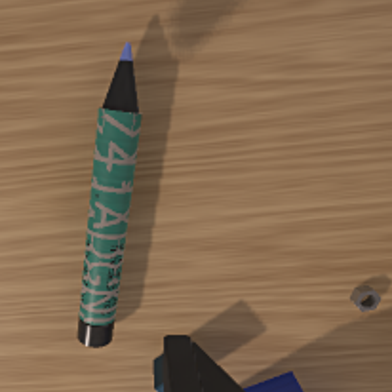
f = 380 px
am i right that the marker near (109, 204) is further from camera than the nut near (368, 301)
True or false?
false
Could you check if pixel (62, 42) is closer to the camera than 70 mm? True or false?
false
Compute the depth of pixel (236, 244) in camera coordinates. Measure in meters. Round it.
The range from the camera to pixel (236, 244) is 0.16 m.
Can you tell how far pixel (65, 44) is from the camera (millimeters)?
Relative to the camera, pixel (65, 44) sits at a depth of 135 mm.
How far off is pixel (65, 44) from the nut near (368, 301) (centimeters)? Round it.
The straight-line distance between the nut near (368, 301) and pixel (65, 44) is 16 cm.
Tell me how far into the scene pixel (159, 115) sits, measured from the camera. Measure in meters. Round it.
Pixel (159, 115) sits 0.15 m from the camera.
